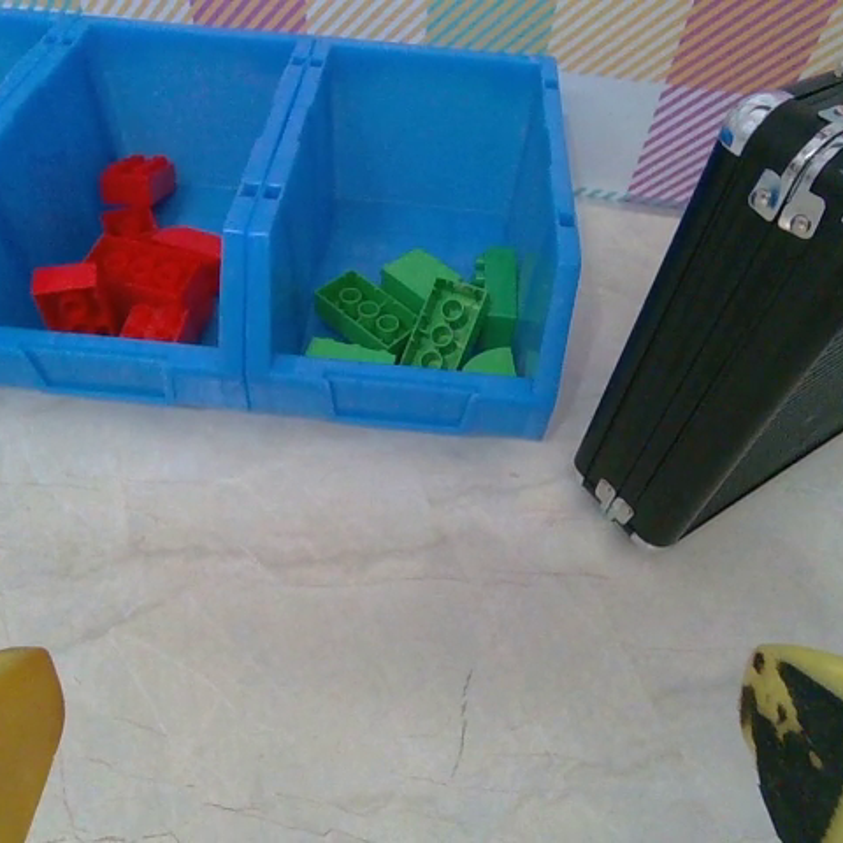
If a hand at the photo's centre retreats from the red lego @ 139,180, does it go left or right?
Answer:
Right.
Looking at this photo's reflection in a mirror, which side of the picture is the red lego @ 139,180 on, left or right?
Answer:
Right.
